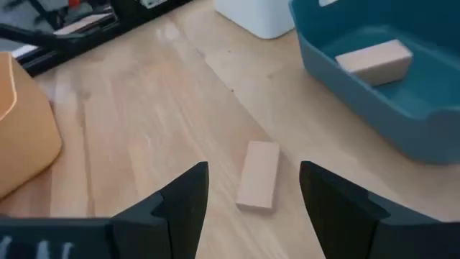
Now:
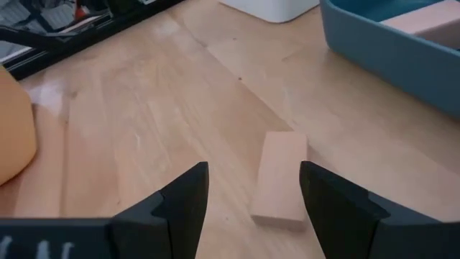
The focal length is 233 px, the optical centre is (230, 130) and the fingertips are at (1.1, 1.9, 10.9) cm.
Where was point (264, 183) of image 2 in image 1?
[246, 180]
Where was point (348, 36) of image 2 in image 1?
[316, 66]
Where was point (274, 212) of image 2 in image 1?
[252, 202]
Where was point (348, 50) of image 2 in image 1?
[317, 75]
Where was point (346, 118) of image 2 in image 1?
[312, 132]
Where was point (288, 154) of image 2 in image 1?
[265, 160]
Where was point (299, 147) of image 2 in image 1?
[273, 155]
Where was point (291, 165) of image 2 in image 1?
[266, 168]
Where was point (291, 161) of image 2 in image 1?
[266, 165]
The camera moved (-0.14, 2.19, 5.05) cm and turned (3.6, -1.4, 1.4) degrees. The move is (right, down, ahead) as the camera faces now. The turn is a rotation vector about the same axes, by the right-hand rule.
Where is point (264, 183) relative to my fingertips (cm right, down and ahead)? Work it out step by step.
In image 1: (246, 180)
Lens distortion: small
With the camera's turn undone = (246, 180) rotated by (-3.6, 1.4, -1.4) degrees = (253, 195)
Shift in y = 195 - 183 = 12 px
Pixels from centre = 195 - 130 = 65 px
Depth = (focal length * move down - pixels from centre * move ahead) / shift = (233 * 2.19 - 65 * 5.05) / 12 = (510.27 - 328.25) / 12 = 182.02 / 12 = 15.2 cm
Right of the camera = (x - centre x) * depth / focal length = (264 - 230) * 15.2 / 233 = 2.2 cm
Down from the camera = (y - centre y) * depth / focal length = (183 - 130) * 15.2 / 233 = 3.5 cm
From the fingertips = (right, down, depth) - fingertips = (2.2, 3.5, 15.2) - (1.1, 1.9, 10.9) = (1.1, 1.6, 4.3) cm
Between the fingers? no
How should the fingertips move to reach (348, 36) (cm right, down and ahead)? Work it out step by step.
In image 1: (316, 66)
Lens distortion: small
With the camera's turn undone = (316, 66) rotated by (-3.6, 1.4, -1.4) degrees = (320, 79)
Shift in y = 79 - 36 = 43 px
Pixels from centre = 79 - 130 = -51 px
Depth = (focal length * move down - pixels from centre * move ahead) / shift = (233 * 2.19 - (-51) * 5.05) / 43 = (510.27 - (-257.55)) / 43 = 767.82 / 43 = 17.9 cm
Right of the camera: about 9.2 cm
Down from the camera: about -7.3 cm
From the fingertips = (right, down, depth) - fingertips = (9.2, -7.3, 17.9) - (1.1, 1.9, 10.9) = (8.1, -9.2, 7.0) cm
Between the fingers? no
